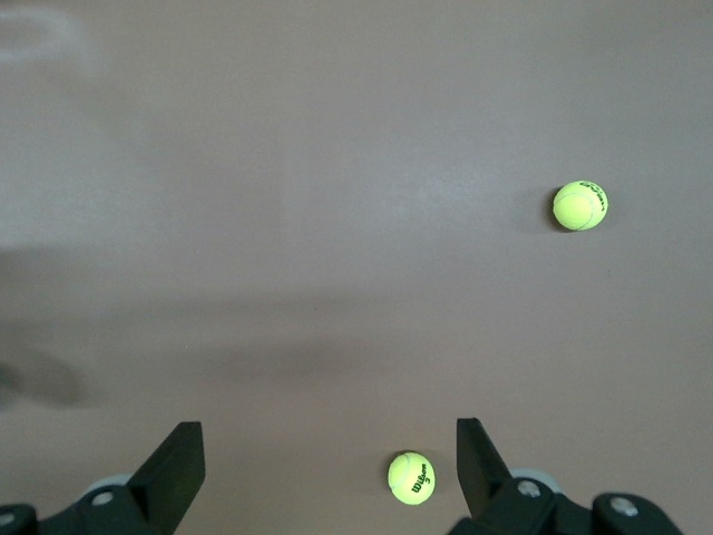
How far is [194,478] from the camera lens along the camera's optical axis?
14.2 centimetres

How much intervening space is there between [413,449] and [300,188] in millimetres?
429

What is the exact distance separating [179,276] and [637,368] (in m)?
0.70

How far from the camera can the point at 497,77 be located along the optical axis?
603mm

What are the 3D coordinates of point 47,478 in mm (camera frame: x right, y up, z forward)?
(-496, -333, 680)

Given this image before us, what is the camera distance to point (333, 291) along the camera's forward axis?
0.64m

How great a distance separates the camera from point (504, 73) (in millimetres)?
602

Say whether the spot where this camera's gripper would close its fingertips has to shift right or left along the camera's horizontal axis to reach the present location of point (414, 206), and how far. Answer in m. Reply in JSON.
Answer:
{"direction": "right", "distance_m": 0.092}

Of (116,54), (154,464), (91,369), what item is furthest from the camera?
(91,369)

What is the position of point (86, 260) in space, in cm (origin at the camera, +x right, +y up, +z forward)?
(-41.2, 1.4, 64.6)

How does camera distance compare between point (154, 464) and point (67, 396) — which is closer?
point (154, 464)

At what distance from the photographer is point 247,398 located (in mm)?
659

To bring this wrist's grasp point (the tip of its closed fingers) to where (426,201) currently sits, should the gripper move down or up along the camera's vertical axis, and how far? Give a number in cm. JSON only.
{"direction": "up", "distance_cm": 15.8}

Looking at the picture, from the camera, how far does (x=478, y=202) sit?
62.1cm

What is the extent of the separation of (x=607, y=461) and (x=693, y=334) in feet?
0.75

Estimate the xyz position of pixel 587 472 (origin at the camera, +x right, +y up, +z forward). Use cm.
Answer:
(34.9, -31.0, 65.2)

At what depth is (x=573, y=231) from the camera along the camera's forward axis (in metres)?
0.62

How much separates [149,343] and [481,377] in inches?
19.91

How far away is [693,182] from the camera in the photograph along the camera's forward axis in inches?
23.88

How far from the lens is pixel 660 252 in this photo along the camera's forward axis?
0.62 metres

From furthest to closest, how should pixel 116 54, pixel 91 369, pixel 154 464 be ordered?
pixel 91 369, pixel 116 54, pixel 154 464

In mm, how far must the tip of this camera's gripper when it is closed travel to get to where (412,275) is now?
481

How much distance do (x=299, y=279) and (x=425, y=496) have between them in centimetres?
35.6

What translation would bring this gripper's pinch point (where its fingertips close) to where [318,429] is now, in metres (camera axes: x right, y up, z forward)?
(-0.052, -0.186, 0.496)

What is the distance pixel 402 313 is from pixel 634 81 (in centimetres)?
46.1

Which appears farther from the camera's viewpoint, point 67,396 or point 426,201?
point 67,396
